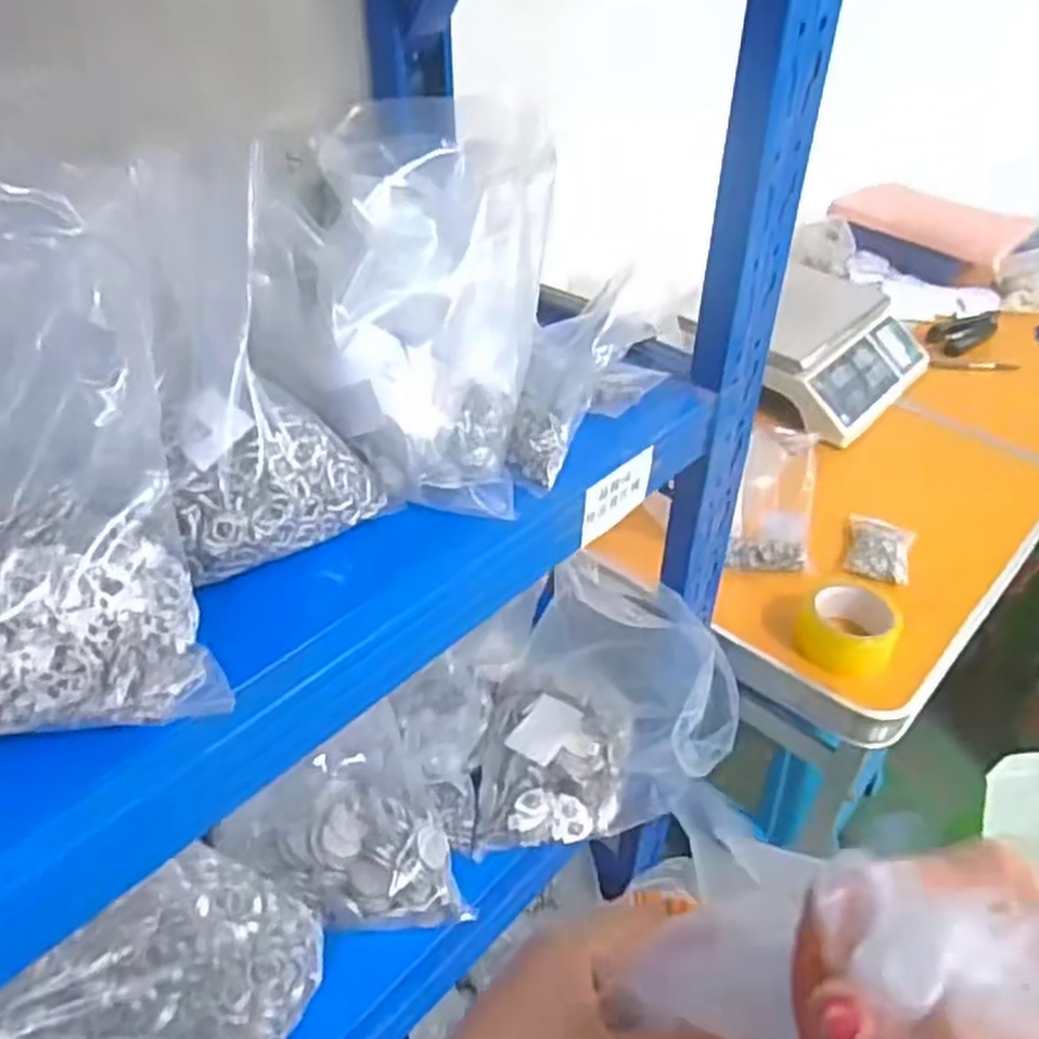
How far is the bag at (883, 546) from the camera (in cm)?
103.5
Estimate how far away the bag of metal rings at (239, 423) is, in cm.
51.6
